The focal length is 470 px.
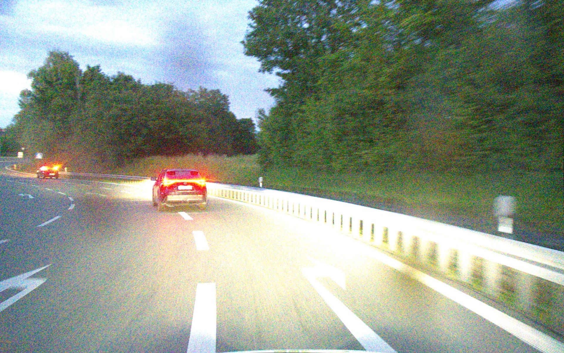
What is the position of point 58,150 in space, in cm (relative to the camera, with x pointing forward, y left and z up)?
(7649, 3679, 356)

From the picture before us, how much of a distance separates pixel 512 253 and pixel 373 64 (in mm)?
14053

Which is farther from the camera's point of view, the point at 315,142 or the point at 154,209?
the point at 315,142

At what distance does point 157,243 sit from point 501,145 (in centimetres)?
845

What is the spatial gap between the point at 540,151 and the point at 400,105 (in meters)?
5.76

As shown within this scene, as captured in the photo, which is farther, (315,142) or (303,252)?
(315,142)

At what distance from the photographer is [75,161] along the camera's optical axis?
70.6 m

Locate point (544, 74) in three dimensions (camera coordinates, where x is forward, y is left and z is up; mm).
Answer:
(10742, -5843, 2132)

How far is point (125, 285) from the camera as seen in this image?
6534 mm

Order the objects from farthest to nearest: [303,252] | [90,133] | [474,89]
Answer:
[90,133], [474,89], [303,252]

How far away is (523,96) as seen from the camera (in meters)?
11.1

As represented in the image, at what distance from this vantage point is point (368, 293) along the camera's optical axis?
20.1 feet

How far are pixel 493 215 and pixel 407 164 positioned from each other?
7.17m

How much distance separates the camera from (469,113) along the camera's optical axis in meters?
12.6

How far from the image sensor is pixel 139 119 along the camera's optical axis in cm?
5402

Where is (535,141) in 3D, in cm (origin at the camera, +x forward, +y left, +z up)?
(1092, -573, 71)

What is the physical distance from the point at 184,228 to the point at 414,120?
25.9ft

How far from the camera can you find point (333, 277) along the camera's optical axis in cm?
703

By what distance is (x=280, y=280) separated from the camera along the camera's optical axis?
6840 millimetres

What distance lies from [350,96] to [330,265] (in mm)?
12455

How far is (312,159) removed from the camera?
2293cm

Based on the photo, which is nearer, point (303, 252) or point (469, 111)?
point (303, 252)

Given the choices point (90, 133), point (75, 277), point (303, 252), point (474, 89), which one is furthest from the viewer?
point (90, 133)
